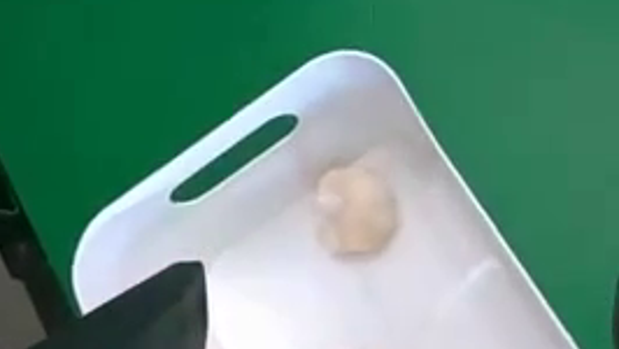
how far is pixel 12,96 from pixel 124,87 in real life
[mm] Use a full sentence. Measured in 3D, the distance from pixel 124,87 to pixel 12,96 is 74mm.
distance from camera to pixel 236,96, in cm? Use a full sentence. The range from the camera to pixel 236,96 is 37.0cm.
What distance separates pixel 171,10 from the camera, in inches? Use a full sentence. The range from the camera to pixel 171,10 is 15.7in.
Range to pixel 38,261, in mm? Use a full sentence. The distance from the camera to pixel 38,261 is 394mm.
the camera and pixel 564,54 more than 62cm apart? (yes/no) no
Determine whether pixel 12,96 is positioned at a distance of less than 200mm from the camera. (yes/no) no
